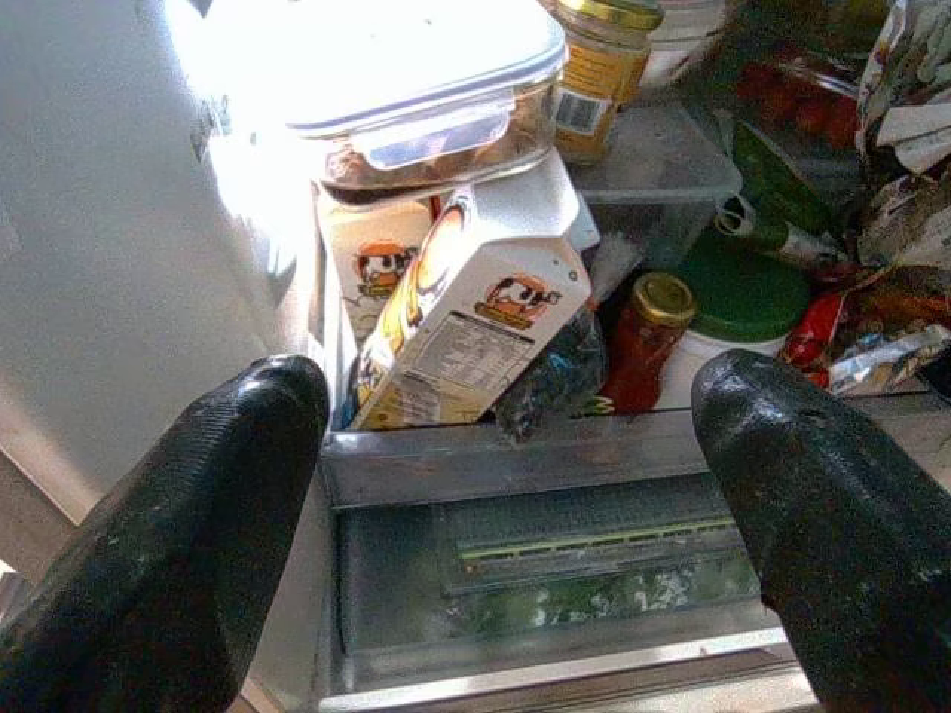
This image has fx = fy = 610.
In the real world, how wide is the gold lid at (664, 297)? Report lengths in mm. 37 mm
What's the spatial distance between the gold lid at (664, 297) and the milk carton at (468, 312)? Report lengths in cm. 11.9 cm
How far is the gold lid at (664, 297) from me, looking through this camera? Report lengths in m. 0.349 m
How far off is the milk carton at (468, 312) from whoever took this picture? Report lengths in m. 0.311 m
